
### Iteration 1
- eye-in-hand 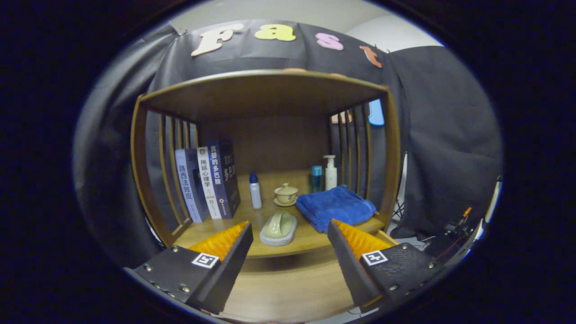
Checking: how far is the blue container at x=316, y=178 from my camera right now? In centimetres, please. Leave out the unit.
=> 52.1
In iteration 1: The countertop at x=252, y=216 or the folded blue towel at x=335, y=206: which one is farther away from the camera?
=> countertop
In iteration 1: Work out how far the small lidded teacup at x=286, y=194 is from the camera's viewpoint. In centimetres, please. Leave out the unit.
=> 45.7

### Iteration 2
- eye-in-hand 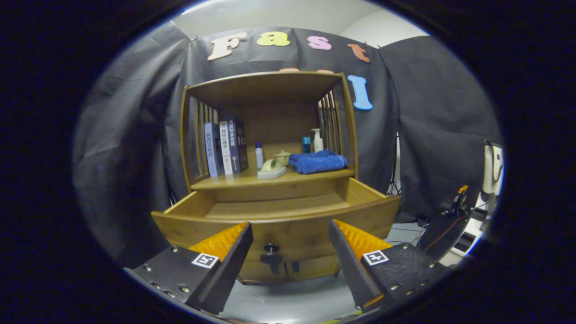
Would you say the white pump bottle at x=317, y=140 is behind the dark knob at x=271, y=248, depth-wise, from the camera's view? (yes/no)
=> yes
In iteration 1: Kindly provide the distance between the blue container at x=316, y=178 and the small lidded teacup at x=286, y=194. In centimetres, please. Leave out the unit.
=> 13.3
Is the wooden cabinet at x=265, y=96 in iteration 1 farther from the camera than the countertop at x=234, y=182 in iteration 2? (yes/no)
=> no
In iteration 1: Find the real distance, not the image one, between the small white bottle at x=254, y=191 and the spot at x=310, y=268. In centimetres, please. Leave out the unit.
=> 31.8
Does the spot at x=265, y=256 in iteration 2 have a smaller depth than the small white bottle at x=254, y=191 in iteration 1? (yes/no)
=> yes
